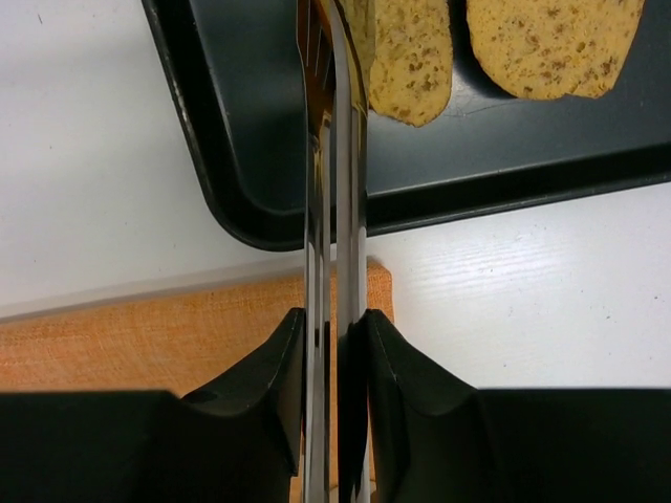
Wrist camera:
the depth at the point at [583, 19], in inches? Just the number.
7.4
How far is the point at [504, 319] from me, looking through this camera, in inches? Just the number.
10.9
The point at [34, 345] vs the point at [52, 65]: is the first one farther from the camera?
yes
Can you estimate how far the point at [52, 65] is from the point at [34, 345], in inches? Just the number.
6.3
